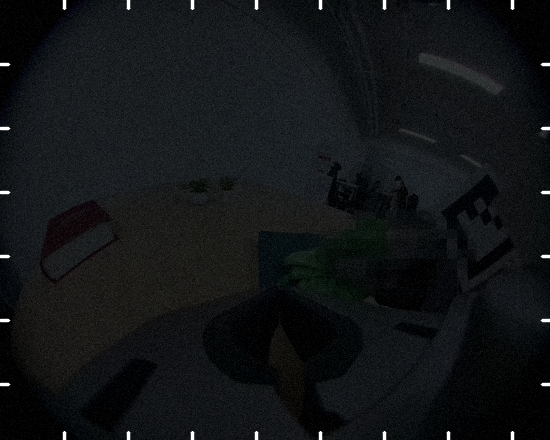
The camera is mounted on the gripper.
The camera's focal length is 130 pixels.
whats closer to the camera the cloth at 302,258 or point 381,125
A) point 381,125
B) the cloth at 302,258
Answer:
B
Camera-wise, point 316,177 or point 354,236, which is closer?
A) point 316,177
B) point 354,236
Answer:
B
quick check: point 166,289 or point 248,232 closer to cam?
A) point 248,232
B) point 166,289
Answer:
B
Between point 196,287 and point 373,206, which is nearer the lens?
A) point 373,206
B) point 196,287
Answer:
B
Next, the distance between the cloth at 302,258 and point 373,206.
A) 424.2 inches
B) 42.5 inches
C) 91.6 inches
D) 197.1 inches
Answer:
D
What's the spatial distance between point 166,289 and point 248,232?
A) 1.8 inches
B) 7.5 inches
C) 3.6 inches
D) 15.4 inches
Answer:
B
